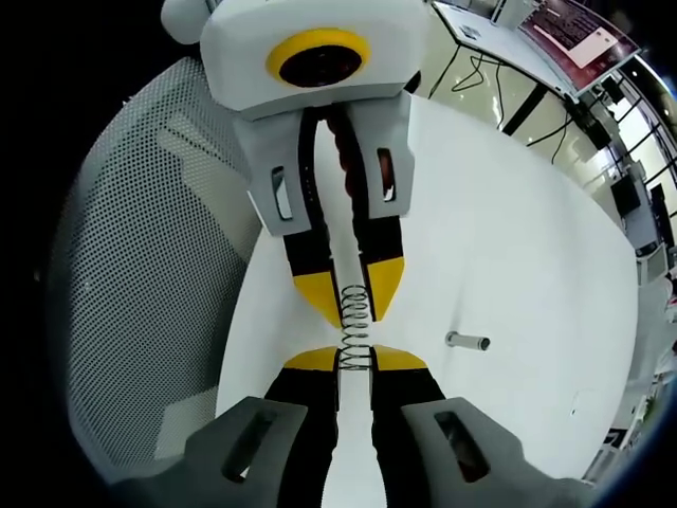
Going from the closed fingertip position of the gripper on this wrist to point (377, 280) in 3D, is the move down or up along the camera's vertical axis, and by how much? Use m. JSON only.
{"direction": "up", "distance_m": 0.046}

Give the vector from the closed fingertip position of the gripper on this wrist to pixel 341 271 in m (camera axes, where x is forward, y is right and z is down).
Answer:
(0.091, -0.009, -0.042)

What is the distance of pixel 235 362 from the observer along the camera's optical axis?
0.185 meters

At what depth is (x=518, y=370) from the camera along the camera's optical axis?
18.9 cm

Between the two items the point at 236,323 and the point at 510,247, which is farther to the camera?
the point at 510,247

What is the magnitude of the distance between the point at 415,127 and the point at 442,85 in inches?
60.85

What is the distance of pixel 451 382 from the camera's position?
7.38 inches

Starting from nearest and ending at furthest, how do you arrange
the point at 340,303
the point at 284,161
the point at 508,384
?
1. the point at 284,161
2. the point at 340,303
3. the point at 508,384

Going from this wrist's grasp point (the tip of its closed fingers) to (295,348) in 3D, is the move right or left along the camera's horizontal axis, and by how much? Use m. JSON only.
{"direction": "left", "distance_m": 0.052}

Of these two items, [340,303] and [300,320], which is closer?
[340,303]

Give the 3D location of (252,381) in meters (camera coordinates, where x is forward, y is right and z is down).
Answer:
(0.181, -0.094, 0.129)

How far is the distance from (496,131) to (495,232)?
216 millimetres

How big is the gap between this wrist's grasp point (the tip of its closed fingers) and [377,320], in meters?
0.026

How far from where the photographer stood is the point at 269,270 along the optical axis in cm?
21.4

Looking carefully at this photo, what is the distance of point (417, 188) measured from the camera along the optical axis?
0.812 ft

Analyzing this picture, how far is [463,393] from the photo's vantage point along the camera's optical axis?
0.184 m

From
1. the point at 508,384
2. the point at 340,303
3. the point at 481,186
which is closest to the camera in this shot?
the point at 340,303

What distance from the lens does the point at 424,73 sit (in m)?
1.248

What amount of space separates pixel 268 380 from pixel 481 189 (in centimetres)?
33.9

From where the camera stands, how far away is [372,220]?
0.366 feet

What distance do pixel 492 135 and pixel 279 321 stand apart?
422 mm

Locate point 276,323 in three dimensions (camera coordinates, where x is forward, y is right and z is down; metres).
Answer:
(0.199, -0.067, 0.069)

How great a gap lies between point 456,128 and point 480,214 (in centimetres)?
15.3

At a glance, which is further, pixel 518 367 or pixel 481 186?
pixel 481 186

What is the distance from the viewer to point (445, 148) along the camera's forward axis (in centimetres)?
27.0

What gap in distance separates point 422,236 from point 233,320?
0.216m

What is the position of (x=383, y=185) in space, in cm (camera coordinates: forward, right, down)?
(10.6, 1.8, -3.2)
